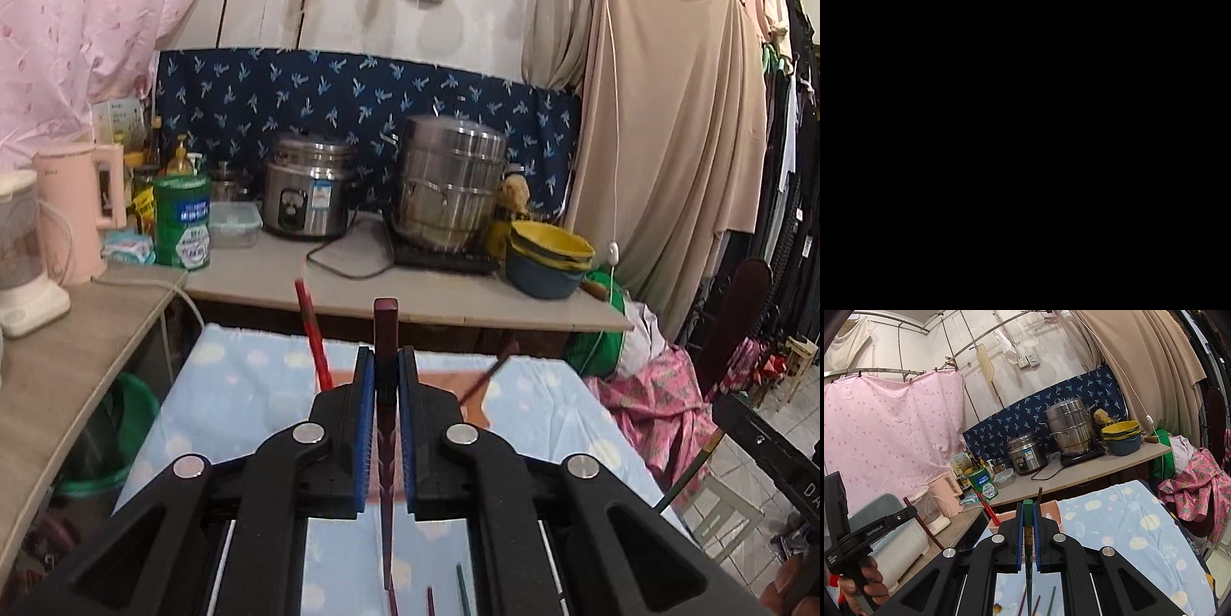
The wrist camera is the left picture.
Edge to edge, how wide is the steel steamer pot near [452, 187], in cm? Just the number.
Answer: 23.8
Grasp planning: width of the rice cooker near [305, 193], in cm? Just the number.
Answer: 21.5
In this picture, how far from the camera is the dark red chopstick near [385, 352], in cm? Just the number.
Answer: 11.6
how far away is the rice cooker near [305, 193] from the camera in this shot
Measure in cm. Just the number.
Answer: 95.1
